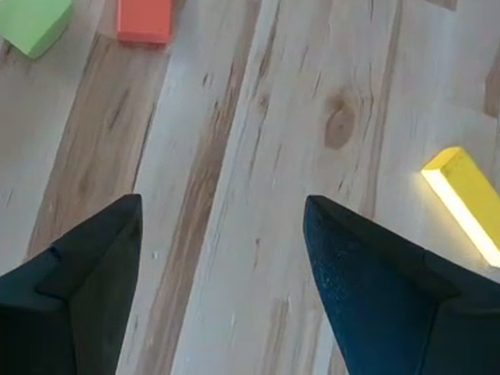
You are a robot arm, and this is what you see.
**To bring the red block at (143, 13) toward the green block at (29, 16), should the gripper drag it rightward in the image?**
no

**Suppose the green block at (29, 16) is moved to where the red block at (143, 13) now sits. Which way does it go in the image, right or left?**
right

